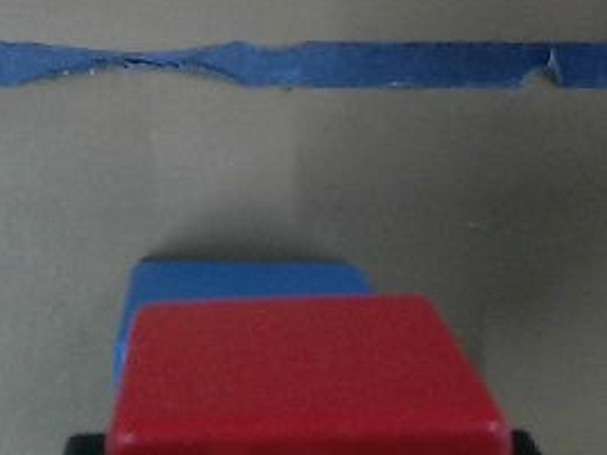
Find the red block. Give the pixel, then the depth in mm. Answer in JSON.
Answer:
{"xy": [306, 449], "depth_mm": 132}

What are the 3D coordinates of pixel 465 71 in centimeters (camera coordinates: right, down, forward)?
(3.4, -3.3, 22.5)

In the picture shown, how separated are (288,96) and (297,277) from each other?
0.126ft

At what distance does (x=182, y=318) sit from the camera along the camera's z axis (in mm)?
166

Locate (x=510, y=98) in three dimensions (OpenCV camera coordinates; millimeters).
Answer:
(44, -28, 228)

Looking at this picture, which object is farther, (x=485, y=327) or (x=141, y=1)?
(x=485, y=327)

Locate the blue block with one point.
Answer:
(245, 284)

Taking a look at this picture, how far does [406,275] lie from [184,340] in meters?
0.09

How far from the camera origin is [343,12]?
22.0cm

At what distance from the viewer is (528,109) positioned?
0.23 m

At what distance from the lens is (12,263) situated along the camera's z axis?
0.23 meters

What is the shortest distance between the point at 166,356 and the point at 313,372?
0.070ft

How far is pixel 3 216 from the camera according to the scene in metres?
0.22

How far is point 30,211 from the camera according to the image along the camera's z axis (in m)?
0.22

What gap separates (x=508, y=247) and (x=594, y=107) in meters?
0.04

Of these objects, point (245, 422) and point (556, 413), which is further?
point (556, 413)

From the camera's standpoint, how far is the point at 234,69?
220 mm

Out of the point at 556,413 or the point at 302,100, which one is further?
the point at 556,413

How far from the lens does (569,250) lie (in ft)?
0.78
